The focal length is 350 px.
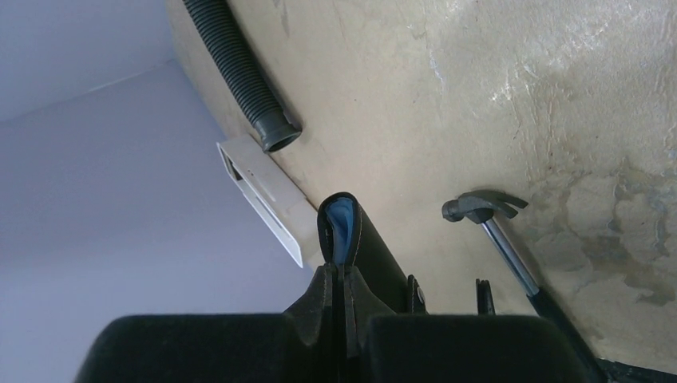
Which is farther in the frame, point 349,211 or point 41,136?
point 41,136

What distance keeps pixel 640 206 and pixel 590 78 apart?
2.69 inches

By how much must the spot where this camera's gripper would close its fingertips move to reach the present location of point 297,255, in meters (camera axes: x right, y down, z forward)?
(-0.079, 0.075, 0.444)

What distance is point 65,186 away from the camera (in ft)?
2.424

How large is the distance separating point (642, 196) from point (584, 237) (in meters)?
0.044

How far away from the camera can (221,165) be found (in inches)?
33.27

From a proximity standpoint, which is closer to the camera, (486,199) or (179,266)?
(486,199)

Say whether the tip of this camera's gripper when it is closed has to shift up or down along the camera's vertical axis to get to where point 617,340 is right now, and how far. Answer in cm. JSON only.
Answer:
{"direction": "down", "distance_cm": 6.8}

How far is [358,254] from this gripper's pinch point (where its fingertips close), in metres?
0.012

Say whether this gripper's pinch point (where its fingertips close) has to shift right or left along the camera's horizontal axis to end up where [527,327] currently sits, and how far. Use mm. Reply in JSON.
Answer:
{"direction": "right", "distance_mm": 20}

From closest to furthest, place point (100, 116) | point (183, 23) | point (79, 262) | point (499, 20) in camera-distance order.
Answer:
point (499, 20) → point (183, 23) → point (79, 262) → point (100, 116)

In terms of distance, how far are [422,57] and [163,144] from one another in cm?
76.0

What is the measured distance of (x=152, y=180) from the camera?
794 millimetres

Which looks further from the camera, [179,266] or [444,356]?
[179,266]

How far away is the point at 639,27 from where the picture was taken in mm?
134

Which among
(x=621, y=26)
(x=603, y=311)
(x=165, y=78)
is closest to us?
(x=621, y=26)

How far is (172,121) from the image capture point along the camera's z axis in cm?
83.1

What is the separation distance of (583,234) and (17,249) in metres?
0.946

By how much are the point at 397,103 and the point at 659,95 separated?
0.528 feet

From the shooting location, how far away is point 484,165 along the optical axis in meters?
0.235

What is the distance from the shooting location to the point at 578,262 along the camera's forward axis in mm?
215

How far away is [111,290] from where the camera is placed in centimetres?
73.1

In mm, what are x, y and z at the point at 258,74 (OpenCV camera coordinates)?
(-109, -154, 436)

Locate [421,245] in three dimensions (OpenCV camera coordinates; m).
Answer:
(0.079, 0.051, 0.360)

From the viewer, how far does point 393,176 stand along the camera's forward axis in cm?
33.2

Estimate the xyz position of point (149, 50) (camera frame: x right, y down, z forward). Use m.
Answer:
(-0.440, -0.329, 0.773)

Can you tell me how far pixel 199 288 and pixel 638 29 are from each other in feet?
2.738
